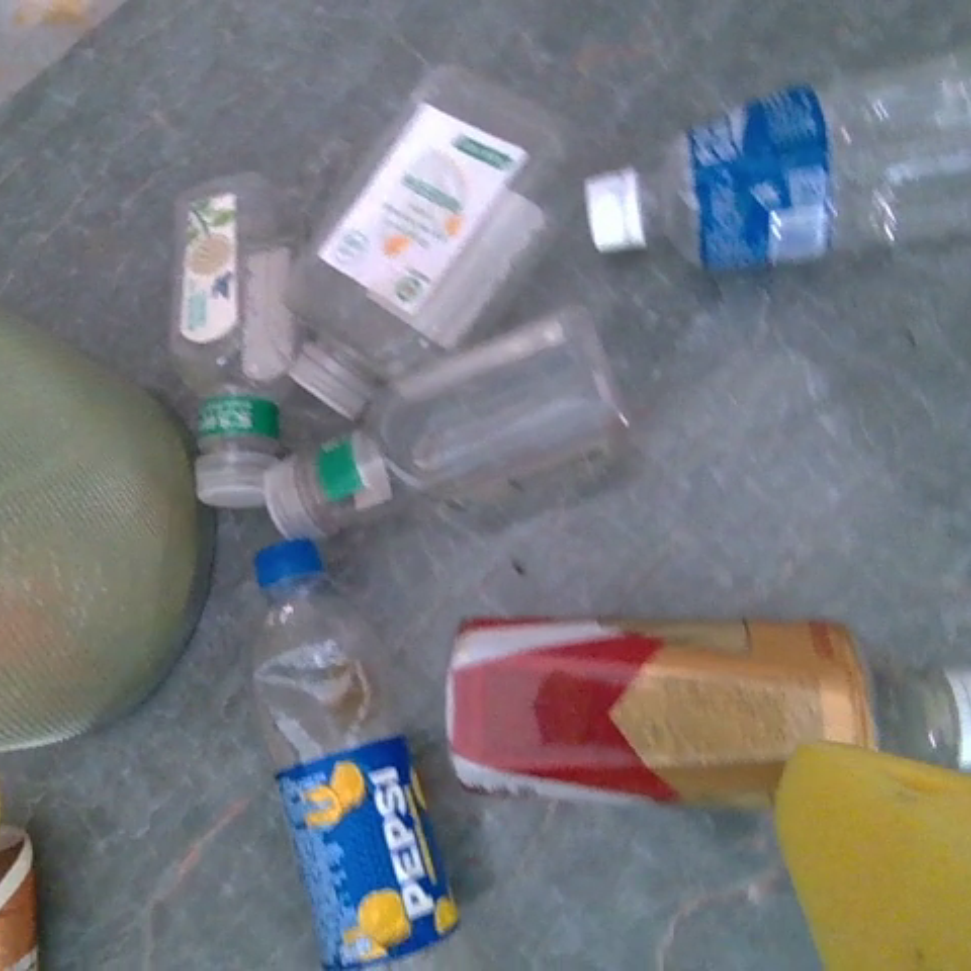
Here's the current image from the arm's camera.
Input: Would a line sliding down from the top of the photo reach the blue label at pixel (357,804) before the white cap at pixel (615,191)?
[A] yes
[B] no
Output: [B]
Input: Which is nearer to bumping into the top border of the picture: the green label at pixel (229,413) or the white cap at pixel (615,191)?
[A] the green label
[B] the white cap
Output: [B]
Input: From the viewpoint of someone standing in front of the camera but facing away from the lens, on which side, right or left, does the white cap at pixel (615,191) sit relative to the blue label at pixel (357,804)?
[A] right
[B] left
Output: [A]
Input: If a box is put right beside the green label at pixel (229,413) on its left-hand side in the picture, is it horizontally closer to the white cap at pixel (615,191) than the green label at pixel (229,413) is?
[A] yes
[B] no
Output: [B]
